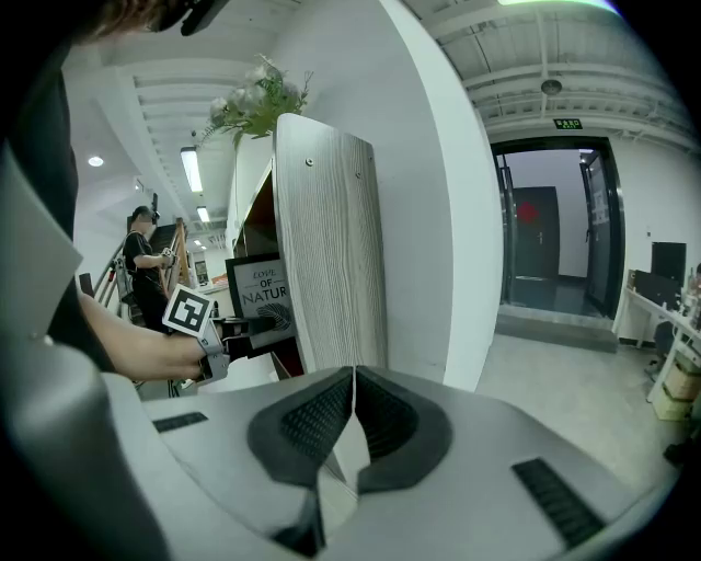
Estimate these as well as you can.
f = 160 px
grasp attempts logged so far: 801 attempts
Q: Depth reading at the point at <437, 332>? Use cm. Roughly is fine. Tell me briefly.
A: 18 centimetres.
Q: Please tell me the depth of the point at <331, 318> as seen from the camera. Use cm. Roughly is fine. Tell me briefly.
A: Roughly 17 centimetres from the viewpoint.
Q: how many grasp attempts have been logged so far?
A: 801 attempts have been logged so far.
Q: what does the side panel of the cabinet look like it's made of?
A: wood, or wood-look board
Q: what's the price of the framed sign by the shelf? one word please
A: unknown
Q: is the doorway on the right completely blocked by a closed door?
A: no, it's open
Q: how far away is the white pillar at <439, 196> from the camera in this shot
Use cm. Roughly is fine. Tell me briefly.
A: It's about 15 centimetres away.
